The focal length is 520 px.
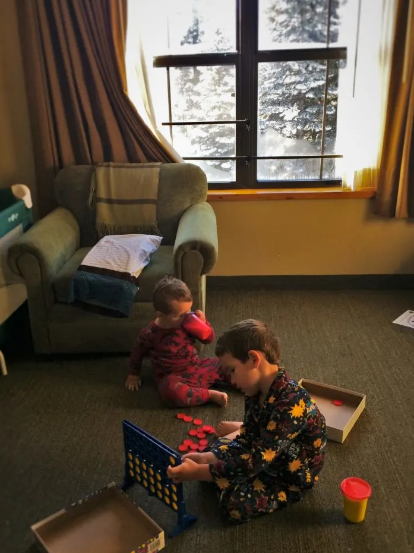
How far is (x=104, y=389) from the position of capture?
91.6 inches

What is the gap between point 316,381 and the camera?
2326 millimetres

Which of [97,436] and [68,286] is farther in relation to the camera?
[68,286]

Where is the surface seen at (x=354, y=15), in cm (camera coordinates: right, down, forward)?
(85, -149, 298)

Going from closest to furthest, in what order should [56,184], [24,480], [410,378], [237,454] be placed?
[237,454] → [24,480] → [410,378] → [56,184]

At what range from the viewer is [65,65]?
2995mm

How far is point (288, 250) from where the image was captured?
3368 mm

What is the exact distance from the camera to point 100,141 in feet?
10.3

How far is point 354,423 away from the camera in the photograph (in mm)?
2042

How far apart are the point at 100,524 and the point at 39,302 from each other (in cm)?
120

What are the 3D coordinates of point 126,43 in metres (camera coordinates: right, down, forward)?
(-0.47, -1.36, 3.04)

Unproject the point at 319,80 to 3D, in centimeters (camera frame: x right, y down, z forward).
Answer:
(69, -120, 319)

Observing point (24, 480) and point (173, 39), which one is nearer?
point (24, 480)

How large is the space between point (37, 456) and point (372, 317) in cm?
193

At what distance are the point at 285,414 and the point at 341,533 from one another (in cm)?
46

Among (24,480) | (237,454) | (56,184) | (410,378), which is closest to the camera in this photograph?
(237,454)

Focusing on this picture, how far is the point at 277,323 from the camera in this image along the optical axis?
291 cm

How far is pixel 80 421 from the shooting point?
2.11 m

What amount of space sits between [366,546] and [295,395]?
513mm

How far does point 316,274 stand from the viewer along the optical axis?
3406mm

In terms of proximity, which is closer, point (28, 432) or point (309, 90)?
point (28, 432)

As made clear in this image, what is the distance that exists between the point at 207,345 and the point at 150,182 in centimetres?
99

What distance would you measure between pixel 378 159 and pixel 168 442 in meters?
2.13
